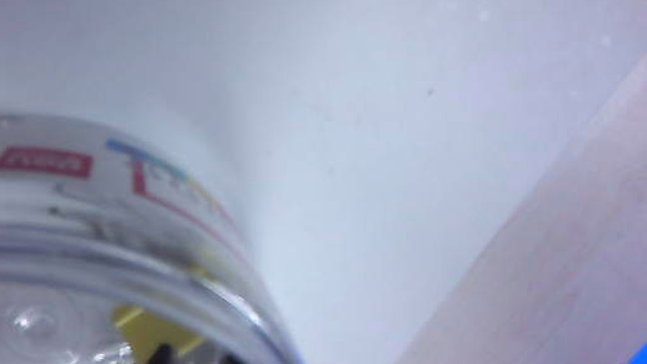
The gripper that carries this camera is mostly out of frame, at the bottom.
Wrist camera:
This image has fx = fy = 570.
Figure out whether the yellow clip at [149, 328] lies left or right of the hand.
For the yellow clip at [149, 328], it's left.
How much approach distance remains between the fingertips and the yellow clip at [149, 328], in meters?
Approx. 0.03 meters.
